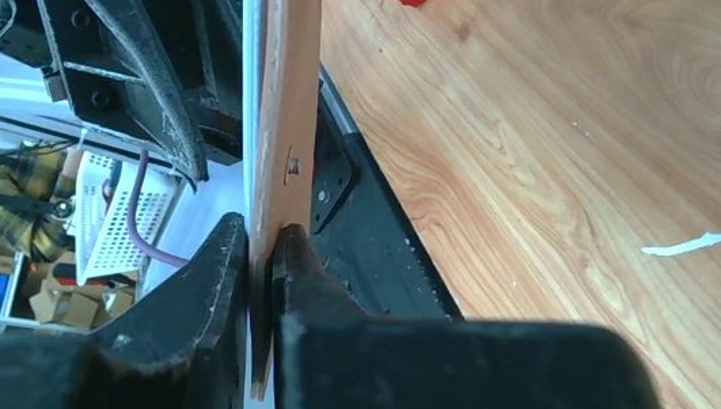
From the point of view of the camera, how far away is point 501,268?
326 mm

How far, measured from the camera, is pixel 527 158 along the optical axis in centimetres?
32.9

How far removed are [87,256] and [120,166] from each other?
208 millimetres

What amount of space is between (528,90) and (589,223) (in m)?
0.09

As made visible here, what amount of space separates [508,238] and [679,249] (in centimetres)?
9.0

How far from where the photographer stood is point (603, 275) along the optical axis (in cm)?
27.6

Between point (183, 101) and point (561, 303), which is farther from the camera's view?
point (561, 303)

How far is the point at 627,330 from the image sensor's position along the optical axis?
261 mm

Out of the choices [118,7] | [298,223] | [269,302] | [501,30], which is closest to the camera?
[269,302]

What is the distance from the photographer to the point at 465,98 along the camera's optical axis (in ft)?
1.26

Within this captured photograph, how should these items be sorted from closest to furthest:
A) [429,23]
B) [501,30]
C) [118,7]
[118,7] < [501,30] < [429,23]

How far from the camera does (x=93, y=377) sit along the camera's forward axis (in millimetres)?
36

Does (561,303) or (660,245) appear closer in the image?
(660,245)

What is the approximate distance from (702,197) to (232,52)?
0.19 metres

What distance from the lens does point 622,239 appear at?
10.70 inches

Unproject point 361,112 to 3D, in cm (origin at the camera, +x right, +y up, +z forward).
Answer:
(0.0, 7.8, 49.1)

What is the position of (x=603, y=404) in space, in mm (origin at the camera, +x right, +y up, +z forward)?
(13, -11, 35)

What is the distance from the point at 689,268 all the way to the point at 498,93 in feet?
0.49

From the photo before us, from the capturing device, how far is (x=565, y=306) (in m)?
0.29

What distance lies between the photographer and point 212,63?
0.659 feet

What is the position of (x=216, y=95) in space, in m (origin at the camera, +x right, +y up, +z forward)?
(-0.053, 0.040, 0.208)

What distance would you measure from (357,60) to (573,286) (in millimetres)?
302

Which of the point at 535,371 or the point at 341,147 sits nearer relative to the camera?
the point at 535,371
